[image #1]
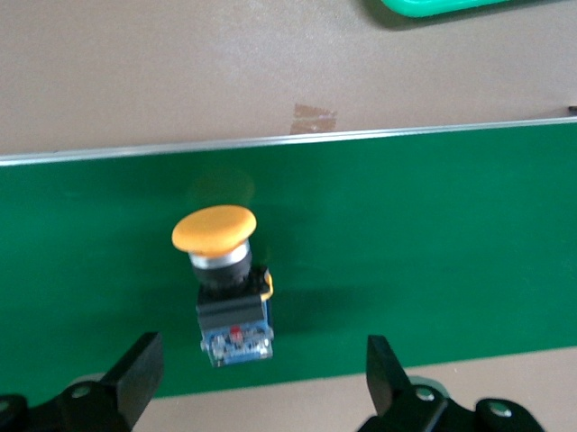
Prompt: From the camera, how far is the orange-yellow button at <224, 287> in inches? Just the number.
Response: 6.5

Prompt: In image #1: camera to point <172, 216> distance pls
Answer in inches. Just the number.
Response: 7.0

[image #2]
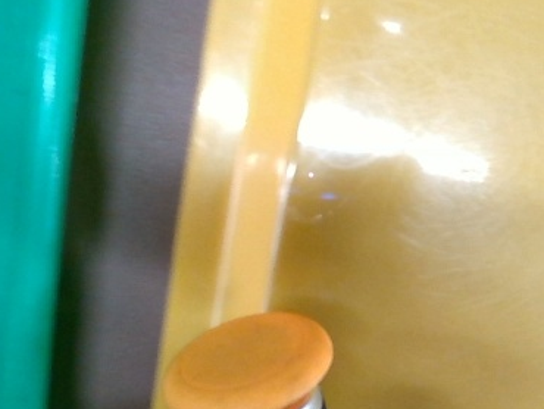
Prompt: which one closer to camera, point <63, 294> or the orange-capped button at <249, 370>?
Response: orange-capped button at <249, 370>

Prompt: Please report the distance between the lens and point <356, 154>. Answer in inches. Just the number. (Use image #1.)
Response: 7.0

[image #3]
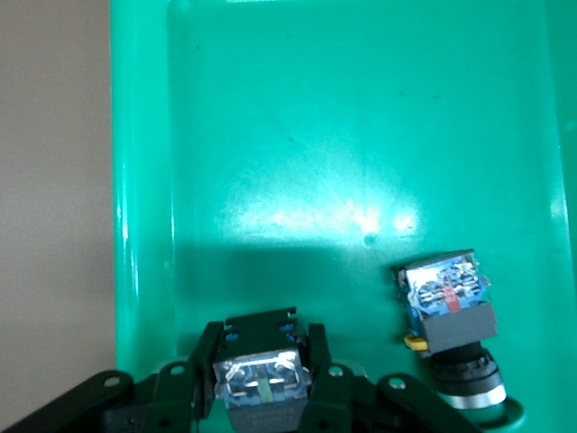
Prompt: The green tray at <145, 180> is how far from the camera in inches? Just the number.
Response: 7.0

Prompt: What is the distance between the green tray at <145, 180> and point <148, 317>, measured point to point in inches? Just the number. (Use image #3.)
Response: 2.7

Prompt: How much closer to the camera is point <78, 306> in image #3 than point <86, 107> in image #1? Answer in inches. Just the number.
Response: 1.3

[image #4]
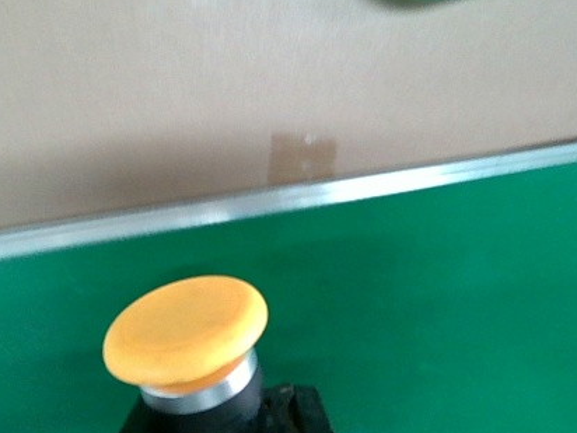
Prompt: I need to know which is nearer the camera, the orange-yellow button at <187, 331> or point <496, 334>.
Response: orange-yellow button at <187, 331>

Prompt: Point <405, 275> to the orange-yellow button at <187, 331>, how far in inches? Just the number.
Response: 3.3

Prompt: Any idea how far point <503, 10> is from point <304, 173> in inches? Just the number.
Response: 4.3

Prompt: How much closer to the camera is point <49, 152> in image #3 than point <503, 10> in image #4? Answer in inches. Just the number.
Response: 1.5

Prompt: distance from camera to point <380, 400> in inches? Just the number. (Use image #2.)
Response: 7.0

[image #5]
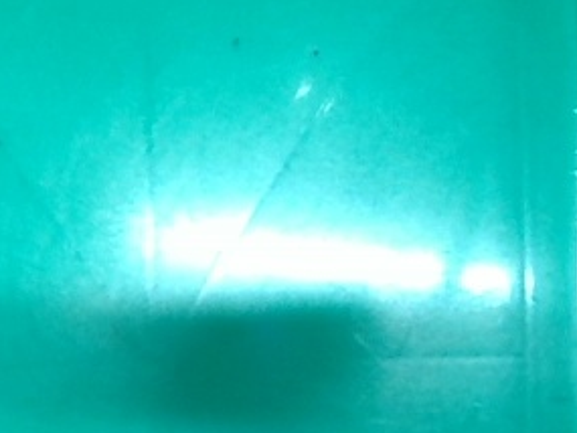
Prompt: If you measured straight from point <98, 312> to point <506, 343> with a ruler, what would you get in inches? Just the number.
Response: 4.0

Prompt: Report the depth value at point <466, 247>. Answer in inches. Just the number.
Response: 7.7

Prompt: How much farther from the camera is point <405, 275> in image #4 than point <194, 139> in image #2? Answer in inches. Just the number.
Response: 1.3

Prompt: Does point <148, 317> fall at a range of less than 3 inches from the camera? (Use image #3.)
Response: No.

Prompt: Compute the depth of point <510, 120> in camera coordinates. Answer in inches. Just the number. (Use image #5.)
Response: 7.9

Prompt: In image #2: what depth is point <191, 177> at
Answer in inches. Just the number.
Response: 6.0

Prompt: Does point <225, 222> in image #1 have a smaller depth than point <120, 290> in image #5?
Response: Yes.

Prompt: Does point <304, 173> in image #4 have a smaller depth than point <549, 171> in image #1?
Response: No.

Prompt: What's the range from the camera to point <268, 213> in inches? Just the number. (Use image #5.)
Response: 7.8

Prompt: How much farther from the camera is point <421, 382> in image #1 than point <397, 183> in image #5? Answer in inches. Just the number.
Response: 4.8

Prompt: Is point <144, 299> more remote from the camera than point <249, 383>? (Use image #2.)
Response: Yes.

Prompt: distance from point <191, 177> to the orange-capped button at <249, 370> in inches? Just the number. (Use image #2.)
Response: 2.1

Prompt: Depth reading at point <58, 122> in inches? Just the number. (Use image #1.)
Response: 8.7

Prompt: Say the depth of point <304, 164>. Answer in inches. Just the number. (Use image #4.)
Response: 9.5

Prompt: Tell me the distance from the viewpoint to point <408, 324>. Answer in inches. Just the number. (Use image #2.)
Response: 6.9

